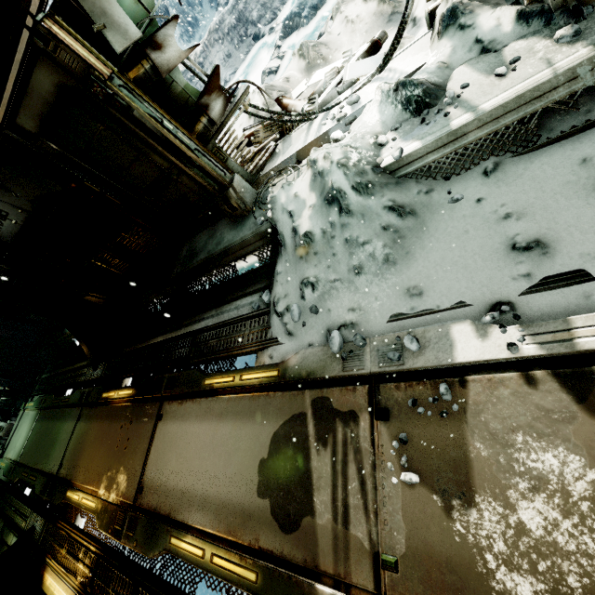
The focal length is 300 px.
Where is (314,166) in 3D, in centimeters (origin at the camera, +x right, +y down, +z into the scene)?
(19, -146, 332)

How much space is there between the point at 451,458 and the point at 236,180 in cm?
402

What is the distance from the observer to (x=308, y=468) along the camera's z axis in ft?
8.66

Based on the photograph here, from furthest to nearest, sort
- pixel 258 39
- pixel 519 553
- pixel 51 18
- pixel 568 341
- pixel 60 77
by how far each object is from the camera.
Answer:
pixel 258 39
pixel 60 77
pixel 51 18
pixel 568 341
pixel 519 553

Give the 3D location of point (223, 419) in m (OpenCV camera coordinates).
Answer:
(-0.89, 1.48, 3.60)

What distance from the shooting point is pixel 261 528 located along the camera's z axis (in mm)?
2691

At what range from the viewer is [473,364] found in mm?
2145

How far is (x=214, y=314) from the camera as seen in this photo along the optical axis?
15.5ft

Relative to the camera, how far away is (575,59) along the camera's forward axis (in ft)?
6.93

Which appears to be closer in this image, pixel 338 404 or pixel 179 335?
pixel 338 404

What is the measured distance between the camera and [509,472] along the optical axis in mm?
1792

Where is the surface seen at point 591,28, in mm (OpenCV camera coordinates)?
(2104, -1924, 2127)

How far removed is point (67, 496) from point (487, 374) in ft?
23.1

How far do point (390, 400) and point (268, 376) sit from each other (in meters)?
1.43

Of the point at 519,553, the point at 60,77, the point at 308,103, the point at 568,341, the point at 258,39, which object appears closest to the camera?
the point at 519,553

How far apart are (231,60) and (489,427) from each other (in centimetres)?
1722

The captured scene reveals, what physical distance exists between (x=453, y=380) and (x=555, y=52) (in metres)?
2.58

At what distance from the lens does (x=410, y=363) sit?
94.3 inches

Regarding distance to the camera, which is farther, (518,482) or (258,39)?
(258,39)

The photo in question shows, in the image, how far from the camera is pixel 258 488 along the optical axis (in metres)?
2.88

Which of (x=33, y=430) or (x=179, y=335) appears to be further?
(x=33, y=430)

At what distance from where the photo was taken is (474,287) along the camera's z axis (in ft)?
7.62

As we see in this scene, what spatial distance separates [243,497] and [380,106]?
4.29 meters
